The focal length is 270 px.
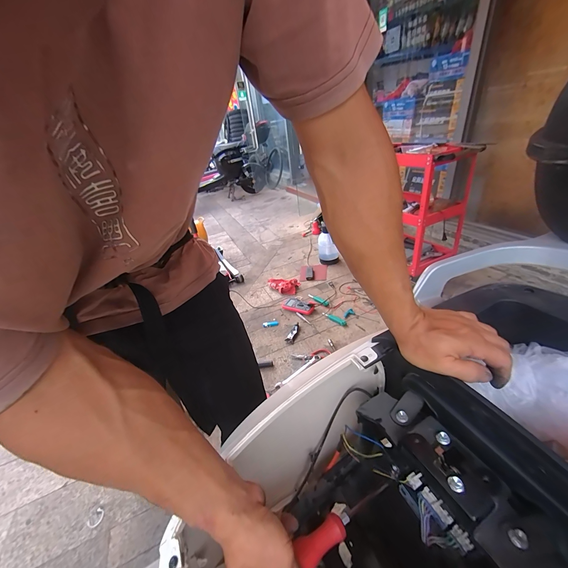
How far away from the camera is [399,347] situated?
1.086 ft

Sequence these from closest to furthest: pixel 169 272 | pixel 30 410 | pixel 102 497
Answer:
pixel 30 410, pixel 169 272, pixel 102 497

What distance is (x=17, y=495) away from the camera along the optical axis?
2.821 feet

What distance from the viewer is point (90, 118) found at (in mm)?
173

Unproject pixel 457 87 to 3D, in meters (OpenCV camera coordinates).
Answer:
(0.958, -1.082, 1.478)

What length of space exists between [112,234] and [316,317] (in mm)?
1277

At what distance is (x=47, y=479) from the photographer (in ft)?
2.920

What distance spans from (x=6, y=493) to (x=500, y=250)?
4.957ft

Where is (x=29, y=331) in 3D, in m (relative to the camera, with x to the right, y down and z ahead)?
(-0.176, 0.033, 0.185)

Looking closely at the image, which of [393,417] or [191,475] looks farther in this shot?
[393,417]

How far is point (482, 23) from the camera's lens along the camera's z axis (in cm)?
127.0

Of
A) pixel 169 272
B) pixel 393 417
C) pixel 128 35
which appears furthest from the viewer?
pixel 169 272

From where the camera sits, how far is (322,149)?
24.4 cm

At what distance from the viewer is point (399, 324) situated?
1.031 feet

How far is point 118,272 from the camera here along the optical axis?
246 mm

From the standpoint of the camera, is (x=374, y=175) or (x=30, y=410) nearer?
(x=30, y=410)

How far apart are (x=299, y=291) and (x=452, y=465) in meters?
1.388

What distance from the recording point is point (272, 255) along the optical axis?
2.160 metres

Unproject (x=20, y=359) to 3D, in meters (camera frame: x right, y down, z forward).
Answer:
(-0.181, 0.052, 0.184)

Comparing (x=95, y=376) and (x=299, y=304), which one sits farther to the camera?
(x=299, y=304)

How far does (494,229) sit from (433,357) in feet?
5.670

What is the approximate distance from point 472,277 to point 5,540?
2.207m

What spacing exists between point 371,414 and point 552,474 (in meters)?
0.184
